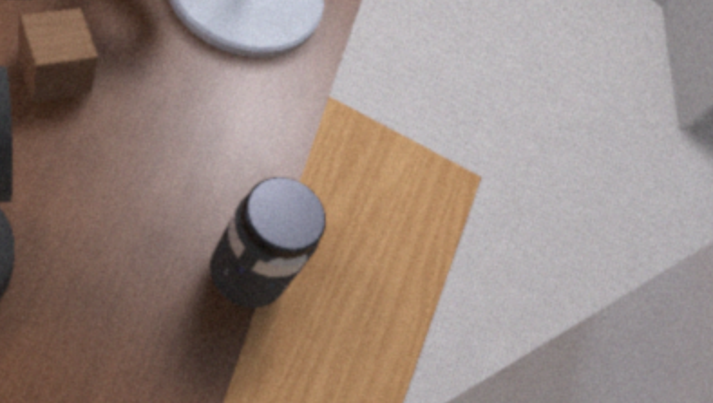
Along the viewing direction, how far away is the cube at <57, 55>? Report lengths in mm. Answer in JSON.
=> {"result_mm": 651}
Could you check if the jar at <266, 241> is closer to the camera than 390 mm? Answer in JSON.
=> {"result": false}
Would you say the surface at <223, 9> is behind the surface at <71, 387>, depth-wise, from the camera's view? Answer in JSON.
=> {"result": true}
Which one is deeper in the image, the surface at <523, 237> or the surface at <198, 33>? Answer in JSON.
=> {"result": "surface at <523, 237>"}
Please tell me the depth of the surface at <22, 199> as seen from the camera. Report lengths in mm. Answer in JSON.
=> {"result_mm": 636}
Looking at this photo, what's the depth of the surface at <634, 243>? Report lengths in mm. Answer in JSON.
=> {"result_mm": 1967}
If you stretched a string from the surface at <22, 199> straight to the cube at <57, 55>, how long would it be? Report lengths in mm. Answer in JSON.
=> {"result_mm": 113}
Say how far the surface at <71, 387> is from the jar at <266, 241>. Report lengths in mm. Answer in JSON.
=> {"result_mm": 170}
